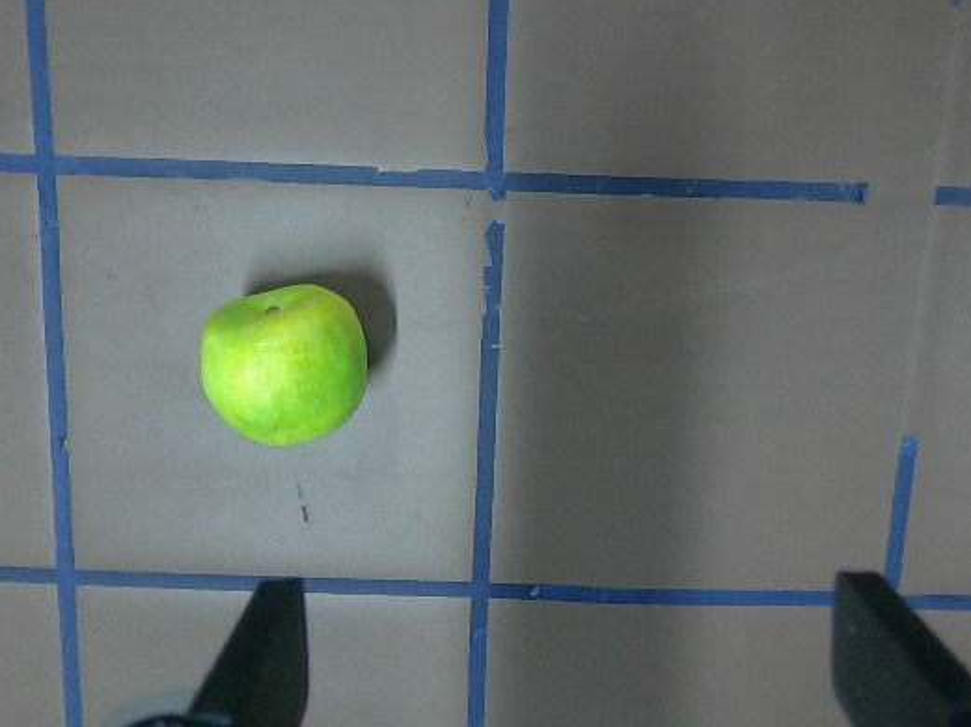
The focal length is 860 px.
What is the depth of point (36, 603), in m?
0.51
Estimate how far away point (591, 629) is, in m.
0.51
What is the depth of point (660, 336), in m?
0.48
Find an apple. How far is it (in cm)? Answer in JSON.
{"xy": [282, 349], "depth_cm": 40.5}
